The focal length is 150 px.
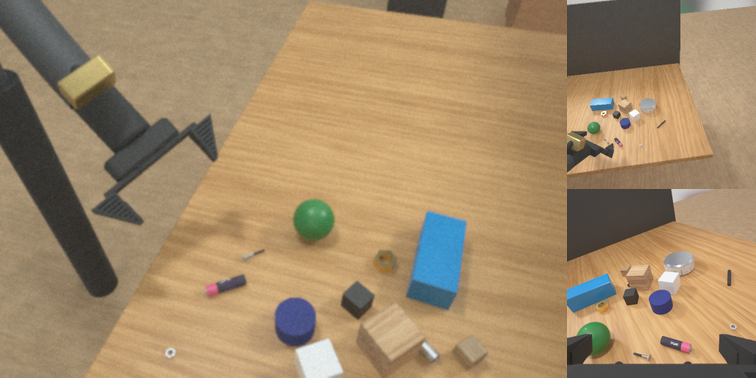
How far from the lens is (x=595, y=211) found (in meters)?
0.64

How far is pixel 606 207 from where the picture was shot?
2.124 ft

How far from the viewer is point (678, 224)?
2.498ft

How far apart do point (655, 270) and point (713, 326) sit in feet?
0.81

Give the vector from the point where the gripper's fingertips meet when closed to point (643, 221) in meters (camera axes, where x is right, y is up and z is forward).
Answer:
(-0.084, 0.358, 0.627)

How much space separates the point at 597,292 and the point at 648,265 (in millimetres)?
145

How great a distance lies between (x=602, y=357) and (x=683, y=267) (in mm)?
264

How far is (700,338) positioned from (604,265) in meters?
0.45

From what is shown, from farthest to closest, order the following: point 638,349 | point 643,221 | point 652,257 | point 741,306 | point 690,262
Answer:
1. point 643,221
2. point 652,257
3. point 690,262
4. point 741,306
5. point 638,349

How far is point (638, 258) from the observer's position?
21.45 inches

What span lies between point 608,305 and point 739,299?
0.973ft

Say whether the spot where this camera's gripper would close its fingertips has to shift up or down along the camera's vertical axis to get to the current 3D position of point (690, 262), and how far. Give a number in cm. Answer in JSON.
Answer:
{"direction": "up", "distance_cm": 10.4}

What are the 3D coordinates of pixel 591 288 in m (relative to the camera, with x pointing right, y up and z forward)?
(-0.173, -0.012, 0.370)

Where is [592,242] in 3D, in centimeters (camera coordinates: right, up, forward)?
(-31.5, 18.6, 68.6)

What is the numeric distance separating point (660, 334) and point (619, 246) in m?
0.52

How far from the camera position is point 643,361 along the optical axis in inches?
9.57

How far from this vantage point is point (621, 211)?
684mm

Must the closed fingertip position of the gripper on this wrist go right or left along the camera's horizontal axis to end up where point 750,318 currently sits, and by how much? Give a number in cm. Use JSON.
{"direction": "right", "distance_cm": 16.0}

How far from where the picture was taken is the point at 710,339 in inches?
9.75

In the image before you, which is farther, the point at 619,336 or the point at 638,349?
the point at 619,336

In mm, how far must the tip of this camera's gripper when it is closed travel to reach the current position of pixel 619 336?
192

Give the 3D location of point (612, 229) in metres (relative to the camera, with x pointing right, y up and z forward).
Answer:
(-0.227, 0.252, 0.700)

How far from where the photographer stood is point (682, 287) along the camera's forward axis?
14.42 inches

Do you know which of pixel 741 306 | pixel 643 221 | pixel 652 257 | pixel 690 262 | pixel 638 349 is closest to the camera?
pixel 638 349

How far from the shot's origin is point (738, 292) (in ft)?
1.04

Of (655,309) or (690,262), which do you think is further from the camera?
(690,262)
